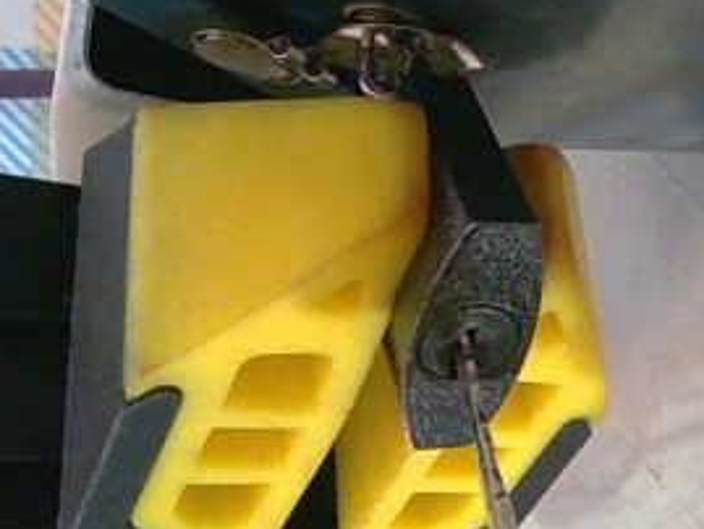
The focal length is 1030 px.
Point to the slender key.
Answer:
(495,477)

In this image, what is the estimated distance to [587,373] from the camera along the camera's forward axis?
119mm

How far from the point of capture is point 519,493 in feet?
0.445

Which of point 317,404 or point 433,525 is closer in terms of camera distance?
point 317,404

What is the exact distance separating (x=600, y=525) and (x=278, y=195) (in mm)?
196

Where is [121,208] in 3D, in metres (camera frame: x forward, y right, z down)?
(0.123, -0.025, -0.006)

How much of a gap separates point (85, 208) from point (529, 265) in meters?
0.068

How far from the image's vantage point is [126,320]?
0.369ft

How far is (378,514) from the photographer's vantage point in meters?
0.132

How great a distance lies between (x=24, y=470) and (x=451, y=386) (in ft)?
0.260

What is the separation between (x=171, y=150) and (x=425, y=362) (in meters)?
0.037

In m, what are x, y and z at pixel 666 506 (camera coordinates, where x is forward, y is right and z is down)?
(0.241, 0.076, 0.059)

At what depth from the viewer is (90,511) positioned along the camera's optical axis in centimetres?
12.0

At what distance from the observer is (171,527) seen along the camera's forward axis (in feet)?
0.410

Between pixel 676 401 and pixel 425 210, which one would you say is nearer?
pixel 425 210

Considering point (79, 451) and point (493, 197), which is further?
point (79, 451)

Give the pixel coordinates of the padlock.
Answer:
(477,307)

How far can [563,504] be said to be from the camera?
29.5 cm

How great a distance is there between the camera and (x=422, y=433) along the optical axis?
112 millimetres
